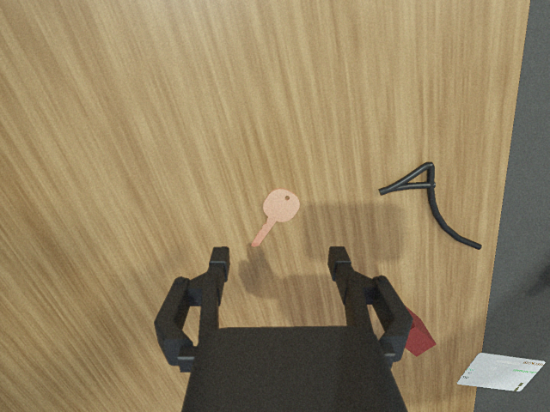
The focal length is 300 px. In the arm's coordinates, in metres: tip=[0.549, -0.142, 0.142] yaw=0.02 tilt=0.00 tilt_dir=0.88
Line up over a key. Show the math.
Key: pixel (277, 210)
Going straight down, the gripper lands at: (275, 213)
Gap right in the image ≈ 0.001 m
Gap up in the image ≈ 0.003 m
Image right, in the arm's axes = (cos(yaw), sin(yaw)) = (cos(0.02), sin(0.02)) = (1.000, 0.020)
Image up, in the arm's axes = (-sin(yaw), cos(yaw)) = (-0.020, 1.000)
Move = gap right · image right + gap up · image up = 0.001 · (1.000, 0.020) + 0.003 · (-0.020, 1.000) = (0.001, 0.003) m
Target = tip + move = (0.549, -0.142) + (0.001, 0.003) = (0.550, -0.139) m
Length of the move = √(0.001² + 0.003²) = 0.003 m
Lined up before moving (within 0.02 m)? 0.003 < 0.02, so yes
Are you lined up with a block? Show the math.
Block: pixel (418, 336)
Going straight down, the gripper lands at: (275, 213)
Gap right in the image ≈ 0.132 m
Gap up in the image ≈ -0.112 m
Image right, in the arm's axes = (cos(yaw), sin(yaw)) = (cos(0.02), sin(0.02)) = (1.000, 0.020)
Image up, in the arm's axes = (-sin(yaw), cos(yaw)) = (-0.020, 1.000)
Move = gap right · image right + gap up · image up = 0.132 · (1.000, 0.020) + (-0.112) · (-0.020, 1.000) = (0.134, -0.109) m
Target = tip + move = (0.549, -0.142) + (0.134, -0.109) = (0.683, -0.251) m
Length of the move = √(0.134² + (-0.109)²) = 0.173 m
Lined up (within 0.02 m)? 0.173 ≥ 0.02, so no
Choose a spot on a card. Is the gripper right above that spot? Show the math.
Card: pixel (500, 372)
Going straight down, the gripper lands at: (275, 213)
Gap right in the image ≈ 0.264 m
Gap up in the image ≈ -0.206 m
Image right, in the arm's axes = (cos(yaw), sin(yaw)) = (cos(0.02), sin(0.02)) = (1.000, 0.020)
Image up, in the arm's axes = (-sin(yaw), cos(yaw)) = (-0.020, 1.000)
Move = gap right · image right + gap up · image up = 0.264 · (1.000, 0.020) + (-0.206) · (-0.020, 1.000) = (0.268, -0.201) m
Target = tip + move = (0.549, -0.142) + (0.268, -0.201) = (0.817, -0.343) m
Length of the move = √(0.268² + (-0.201)²) = 0.335 m
Lined up (within 0.02 m)? 0.335 ≥ 0.02, so no
